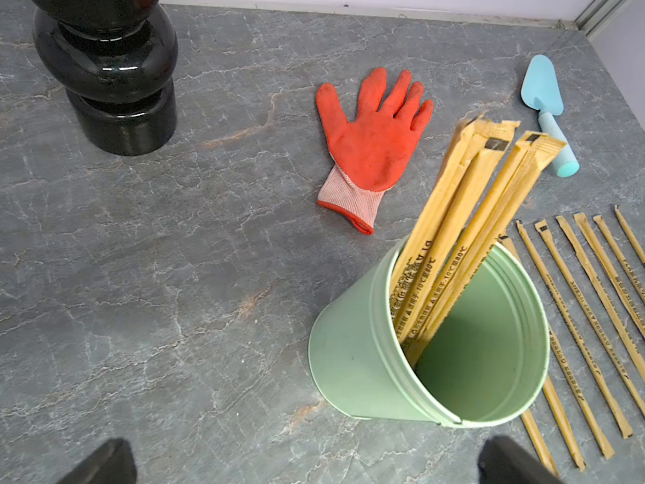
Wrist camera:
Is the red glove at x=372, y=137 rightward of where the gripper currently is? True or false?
True

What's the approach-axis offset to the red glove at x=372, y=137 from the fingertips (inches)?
14.6

